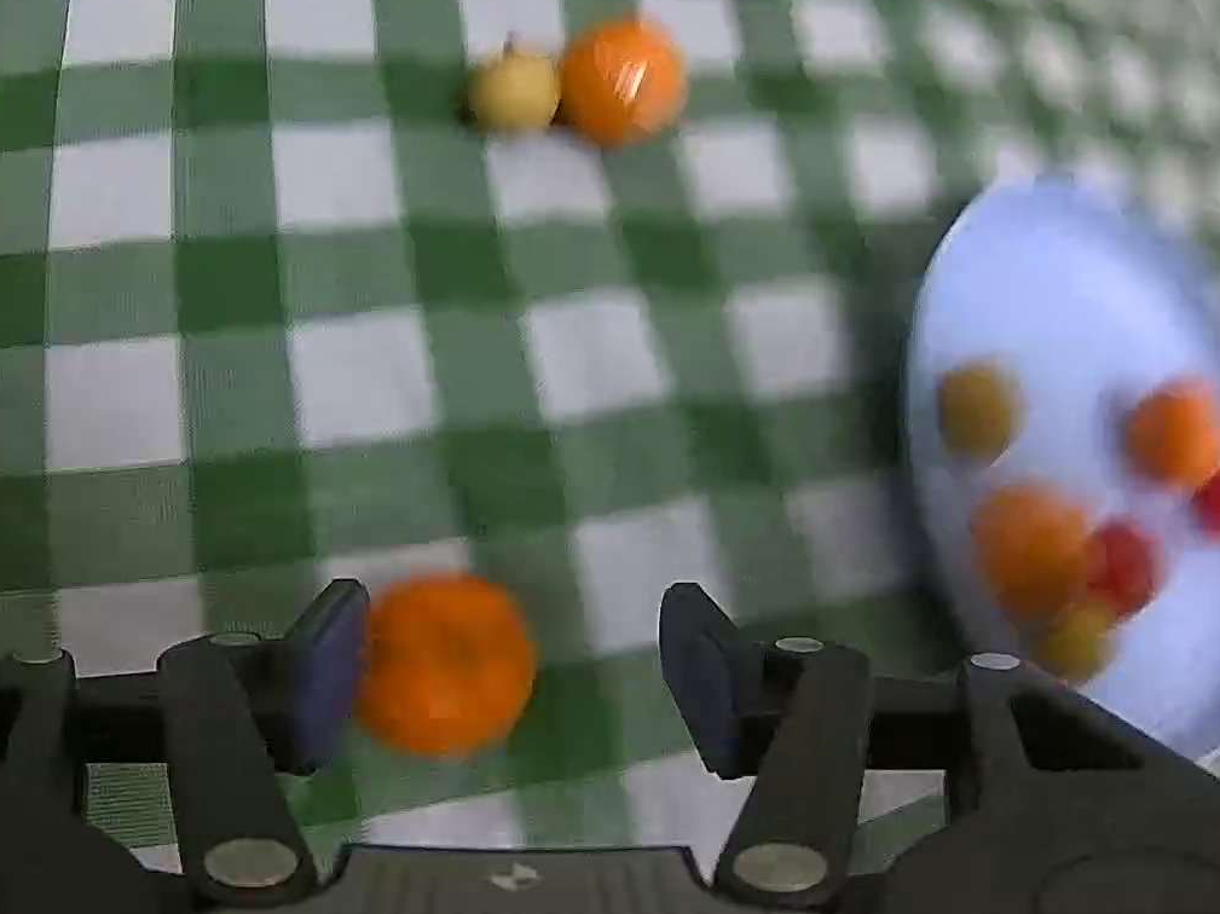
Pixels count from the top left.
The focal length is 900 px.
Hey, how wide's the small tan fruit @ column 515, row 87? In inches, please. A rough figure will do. 1 inch.
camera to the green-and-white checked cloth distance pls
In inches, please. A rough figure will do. 8 inches.
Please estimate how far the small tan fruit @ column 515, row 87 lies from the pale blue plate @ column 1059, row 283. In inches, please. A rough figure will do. 8 inches.
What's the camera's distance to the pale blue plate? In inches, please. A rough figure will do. 11 inches.
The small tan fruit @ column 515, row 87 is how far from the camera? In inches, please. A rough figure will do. 10 inches.
